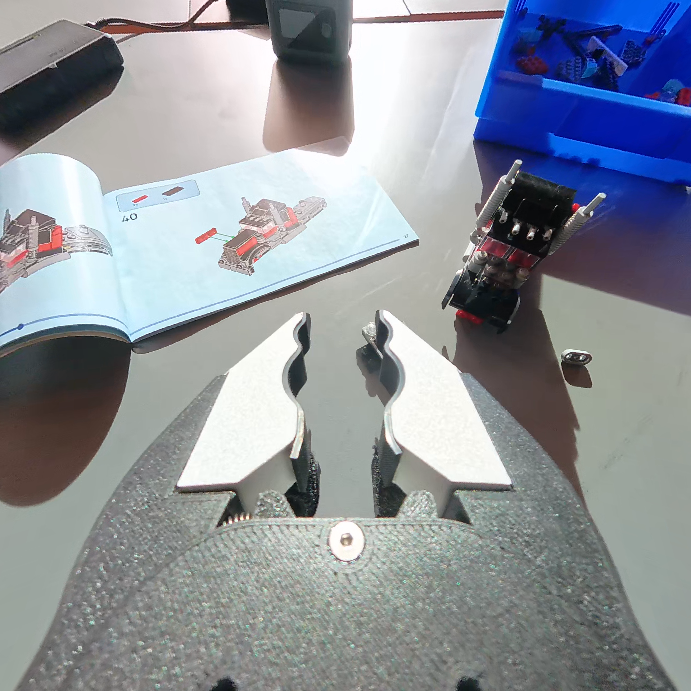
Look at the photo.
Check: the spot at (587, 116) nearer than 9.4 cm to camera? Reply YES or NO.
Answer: NO
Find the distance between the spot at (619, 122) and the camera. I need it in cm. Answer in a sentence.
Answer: It's roughly 20.2 cm from the lens.
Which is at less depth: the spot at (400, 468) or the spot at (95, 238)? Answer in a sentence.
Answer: That's the spot at (400, 468).
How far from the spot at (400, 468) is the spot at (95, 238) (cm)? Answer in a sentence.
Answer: They're about 21.1 cm apart.
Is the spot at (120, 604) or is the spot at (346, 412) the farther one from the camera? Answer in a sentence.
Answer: The spot at (346, 412) is more distant.
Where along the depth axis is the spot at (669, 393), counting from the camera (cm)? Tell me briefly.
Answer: About 16.9 cm.
